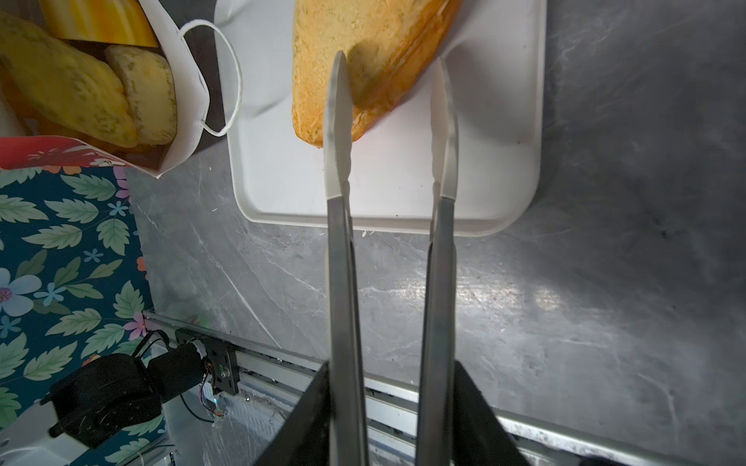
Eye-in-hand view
Query: After exchanging the two side halves of this picture, would the right half contain the part of the white tray at pixel (493, 47)?
Result: No
Query: Is the white tray at pixel (493, 47) neither left of the centre nor in the exact middle of the photo?
Result: Yes
